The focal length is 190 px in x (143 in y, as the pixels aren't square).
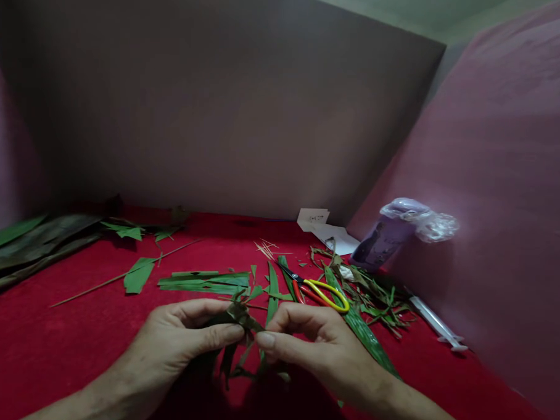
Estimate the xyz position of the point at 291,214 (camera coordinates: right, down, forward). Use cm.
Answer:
(3.7, 2.0, 65.2)

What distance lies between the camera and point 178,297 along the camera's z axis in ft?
0.93

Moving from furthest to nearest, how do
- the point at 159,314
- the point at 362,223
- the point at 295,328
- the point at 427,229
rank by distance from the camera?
1. the point at 362,223
2. the point at 427,229
3. the point at 295,328
4. the point at 159,314

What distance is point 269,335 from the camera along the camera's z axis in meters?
0.17

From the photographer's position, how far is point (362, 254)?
1.482 feet

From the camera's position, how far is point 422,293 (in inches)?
15.81

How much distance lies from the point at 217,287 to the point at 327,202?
0.47 metres

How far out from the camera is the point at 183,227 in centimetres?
46.0

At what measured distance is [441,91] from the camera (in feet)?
1.45

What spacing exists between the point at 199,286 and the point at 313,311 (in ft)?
0.69

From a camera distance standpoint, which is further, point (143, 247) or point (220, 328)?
point (143, 247)

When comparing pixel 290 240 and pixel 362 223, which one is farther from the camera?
pixel 362 223

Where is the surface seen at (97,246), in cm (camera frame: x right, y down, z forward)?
(-35.7, 9.4, 34.6)

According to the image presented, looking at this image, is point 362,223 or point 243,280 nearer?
point 243,280

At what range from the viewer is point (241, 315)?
17.9 cm

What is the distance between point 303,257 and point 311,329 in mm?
272

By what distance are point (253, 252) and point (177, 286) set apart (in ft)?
0.59

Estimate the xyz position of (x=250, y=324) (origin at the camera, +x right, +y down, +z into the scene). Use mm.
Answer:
(-28, 143, 177)

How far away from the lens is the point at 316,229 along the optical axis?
606 mm

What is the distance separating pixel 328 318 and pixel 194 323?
13.1cm

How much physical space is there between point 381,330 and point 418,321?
0.09m

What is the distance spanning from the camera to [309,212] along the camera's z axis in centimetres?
65.6

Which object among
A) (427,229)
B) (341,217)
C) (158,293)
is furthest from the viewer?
(341,217)
